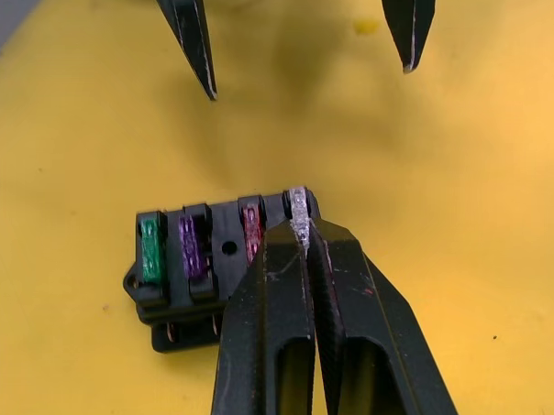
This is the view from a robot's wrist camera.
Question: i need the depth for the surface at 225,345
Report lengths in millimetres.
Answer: 60 millimetres

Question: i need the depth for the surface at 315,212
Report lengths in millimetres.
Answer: 128 millimetres

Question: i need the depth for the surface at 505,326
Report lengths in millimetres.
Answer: 134 millimetres

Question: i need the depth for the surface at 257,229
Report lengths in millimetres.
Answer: 131 millimetres

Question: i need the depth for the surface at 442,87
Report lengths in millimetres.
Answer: 174 millimetres

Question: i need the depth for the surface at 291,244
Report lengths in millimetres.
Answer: 79 millimetres

